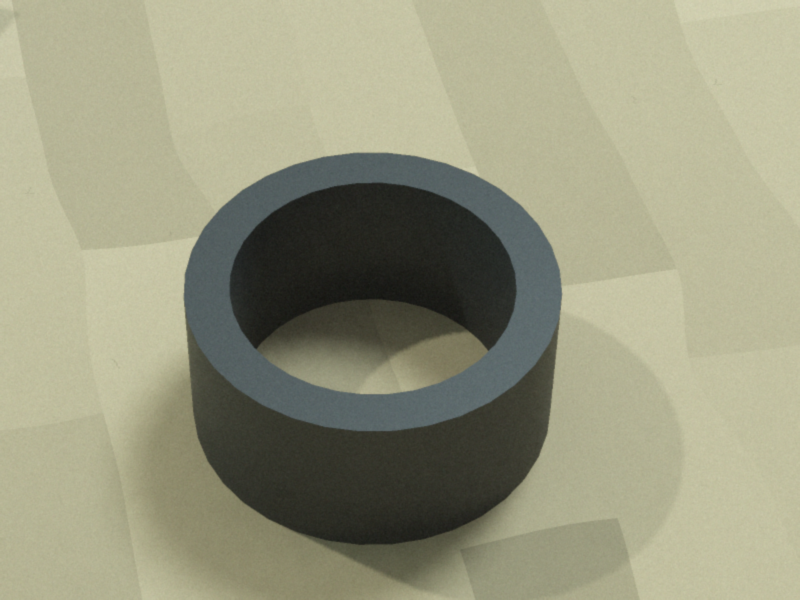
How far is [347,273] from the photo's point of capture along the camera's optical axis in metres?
0.64

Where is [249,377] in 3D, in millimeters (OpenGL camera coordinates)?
(-38, -20, -567)

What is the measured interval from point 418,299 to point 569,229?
0.183ft

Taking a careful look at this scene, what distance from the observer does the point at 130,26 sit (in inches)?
28.75

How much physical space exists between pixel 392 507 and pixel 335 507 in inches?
0.59

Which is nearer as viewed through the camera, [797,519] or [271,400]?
[271,400]

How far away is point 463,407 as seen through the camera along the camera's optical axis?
562 mm

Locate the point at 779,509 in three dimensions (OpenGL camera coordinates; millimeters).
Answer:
(102, -56, -602)

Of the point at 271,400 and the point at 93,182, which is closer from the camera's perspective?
the point at 271,400

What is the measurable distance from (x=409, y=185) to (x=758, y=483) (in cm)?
12.5

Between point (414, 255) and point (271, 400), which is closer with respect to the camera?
point (271, 400)

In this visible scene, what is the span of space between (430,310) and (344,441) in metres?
0.10

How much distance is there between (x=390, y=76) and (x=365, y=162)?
0.10 m

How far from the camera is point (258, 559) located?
588 millimetres

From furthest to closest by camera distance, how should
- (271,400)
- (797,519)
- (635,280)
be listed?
(635,280), (797,519), (271,400)

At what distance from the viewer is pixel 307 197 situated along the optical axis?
613 mm

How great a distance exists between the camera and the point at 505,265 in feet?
1.98

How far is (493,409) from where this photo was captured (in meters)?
0.57

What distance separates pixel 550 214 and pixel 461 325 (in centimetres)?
5.3

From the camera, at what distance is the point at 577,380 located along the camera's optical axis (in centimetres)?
63.1

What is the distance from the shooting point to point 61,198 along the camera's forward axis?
26.64 inches

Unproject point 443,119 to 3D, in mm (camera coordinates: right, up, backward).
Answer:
(14, 57, -703)

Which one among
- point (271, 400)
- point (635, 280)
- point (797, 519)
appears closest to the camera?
point (271, 400)
